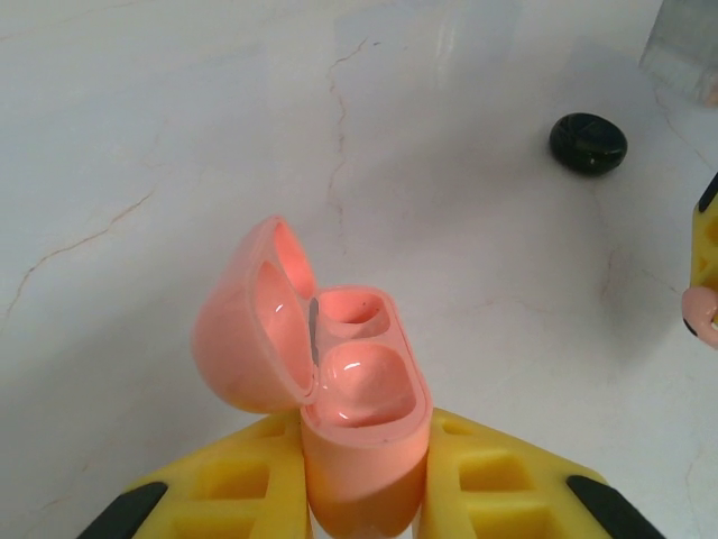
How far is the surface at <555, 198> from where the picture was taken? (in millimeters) 275 mm.
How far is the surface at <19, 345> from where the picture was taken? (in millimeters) 191 mm.
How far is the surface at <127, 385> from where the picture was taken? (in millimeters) 185 mm.
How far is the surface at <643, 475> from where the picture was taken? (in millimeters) 182 mm.
